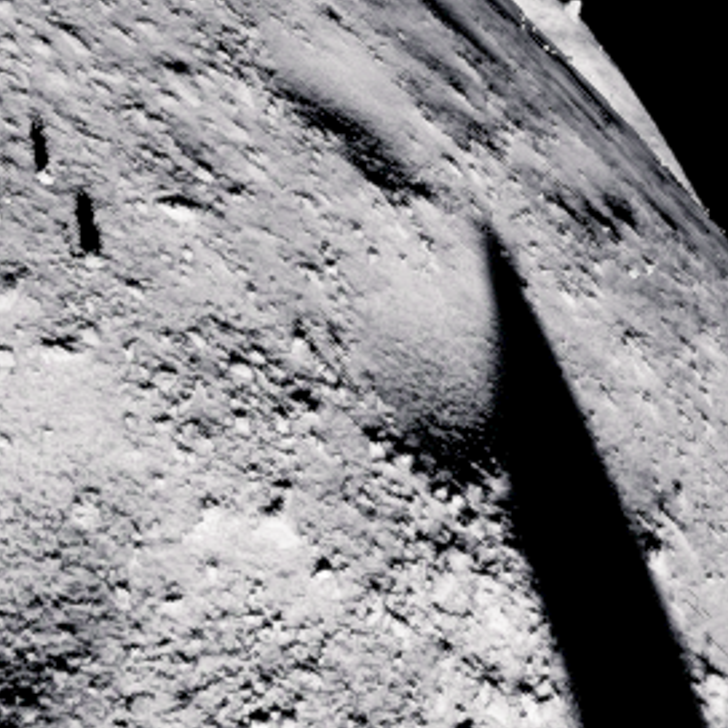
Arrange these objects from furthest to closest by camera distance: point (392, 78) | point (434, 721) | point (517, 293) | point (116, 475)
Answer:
point (392, 78), point (517, 293), point (434, 721), point (116, 475)

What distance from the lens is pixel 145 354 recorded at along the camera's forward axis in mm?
1560

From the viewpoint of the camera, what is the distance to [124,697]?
125 cm

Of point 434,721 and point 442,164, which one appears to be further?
point 442,164

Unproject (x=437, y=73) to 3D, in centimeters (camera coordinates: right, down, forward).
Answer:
(31, -127, 368)

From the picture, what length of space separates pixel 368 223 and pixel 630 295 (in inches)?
74.2

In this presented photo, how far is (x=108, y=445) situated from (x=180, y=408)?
0.19 meters

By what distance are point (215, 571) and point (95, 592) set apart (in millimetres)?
236

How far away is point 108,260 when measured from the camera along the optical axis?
161 centimetres

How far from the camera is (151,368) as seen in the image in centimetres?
155

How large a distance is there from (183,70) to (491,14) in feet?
13.4

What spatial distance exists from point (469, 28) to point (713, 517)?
8.99 ft

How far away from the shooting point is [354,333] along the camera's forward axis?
213 centimetres

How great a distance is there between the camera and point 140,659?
4.24 feet

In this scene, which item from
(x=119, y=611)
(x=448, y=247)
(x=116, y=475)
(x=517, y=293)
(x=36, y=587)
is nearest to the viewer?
(x=36, y=587)

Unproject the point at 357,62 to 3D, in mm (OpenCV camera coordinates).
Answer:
(-34, -1114, 3080)

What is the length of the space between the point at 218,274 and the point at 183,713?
893 mm

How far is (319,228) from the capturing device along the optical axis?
7.42 feet

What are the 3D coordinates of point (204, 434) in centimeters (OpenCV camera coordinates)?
(-30, 13, 158)

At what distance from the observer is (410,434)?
6.86ft

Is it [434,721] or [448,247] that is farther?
[448,247]

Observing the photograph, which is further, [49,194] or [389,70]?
[389,70]

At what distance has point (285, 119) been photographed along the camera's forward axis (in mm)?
2443
